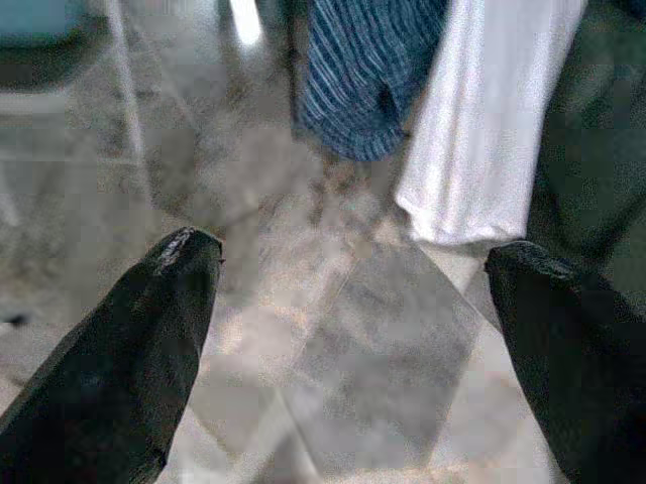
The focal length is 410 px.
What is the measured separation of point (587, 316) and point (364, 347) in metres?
0.804

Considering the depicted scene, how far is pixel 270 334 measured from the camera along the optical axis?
2.841 feet

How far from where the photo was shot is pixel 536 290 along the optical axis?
0.261 feet

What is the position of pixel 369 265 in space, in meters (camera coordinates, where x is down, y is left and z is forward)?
(0.062, -0.109, 0.949)

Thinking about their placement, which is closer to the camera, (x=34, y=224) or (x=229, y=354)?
(x=229, y=354)

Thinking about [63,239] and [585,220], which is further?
[63,239]

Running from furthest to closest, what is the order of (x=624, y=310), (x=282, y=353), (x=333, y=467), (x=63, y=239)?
(x=63, y=239) > (x=282, y=353) > (x=333, y=467) > (x=624, y=310)

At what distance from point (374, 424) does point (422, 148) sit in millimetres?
506

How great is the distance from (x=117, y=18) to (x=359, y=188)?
2.185 feet

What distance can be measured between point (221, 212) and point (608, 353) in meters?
1.054

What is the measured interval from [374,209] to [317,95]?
1.790 ft

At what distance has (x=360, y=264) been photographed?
952 millimetres

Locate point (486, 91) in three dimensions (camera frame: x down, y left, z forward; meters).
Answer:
(-0.204, -0.226, 0.561)

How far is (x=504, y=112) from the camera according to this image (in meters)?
0.605

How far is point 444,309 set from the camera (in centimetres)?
88.2

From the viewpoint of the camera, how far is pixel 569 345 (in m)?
0.070

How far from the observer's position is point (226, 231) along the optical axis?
102.6 cm

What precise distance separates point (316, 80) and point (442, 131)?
0.621ft

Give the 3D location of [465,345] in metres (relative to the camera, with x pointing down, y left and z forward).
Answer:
(0.219, -0.293, 0.835)

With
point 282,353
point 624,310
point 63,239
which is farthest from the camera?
point 63,239

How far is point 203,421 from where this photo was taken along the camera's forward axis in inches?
30.50

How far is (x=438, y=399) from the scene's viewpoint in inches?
30.67

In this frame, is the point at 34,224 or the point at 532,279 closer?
the point at 532,279
